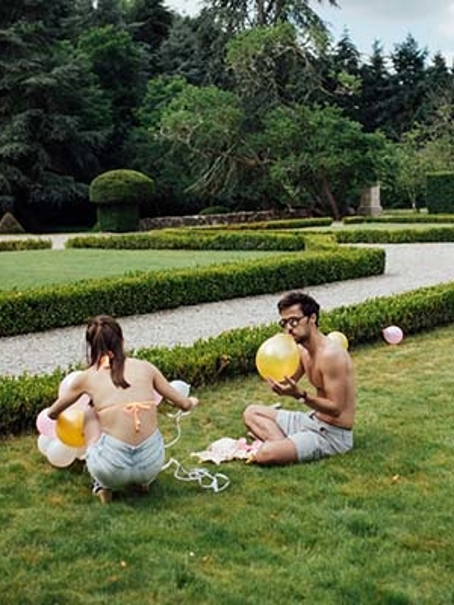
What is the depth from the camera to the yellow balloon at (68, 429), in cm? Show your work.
Edge pixels: (72, 405), (72, 447)
Physical size across the line of sight ≈ 22.7 cm
Size in the image = 447 - 405 = 42 px
Focal length ≈ 770 px
Depth = focal length · physical size / size in the image = 770 · 22.7 / 42 = 416.2 cm
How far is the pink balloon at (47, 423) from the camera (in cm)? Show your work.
Edge pixels: (47, 407), (47, 436)
Physical size across the line of sight ≈ 17.0 cm
Size in the image = 436 - 407 = 29 px
Depth = focal length · physical size / size in the image = 770 · 17.0 / 29 = 451.4 cm
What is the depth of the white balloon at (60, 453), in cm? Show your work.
Edge pixels: (46, 448), (75, 461)
Physical size across the line of sight ≈ 18.4 cm
Size in the image = √((75 - 46)² + (461 - 448)²) = 32 px
Depth = focal length · physical size / size in the image = 770 · 18.4 / 32 = 442.7 cm
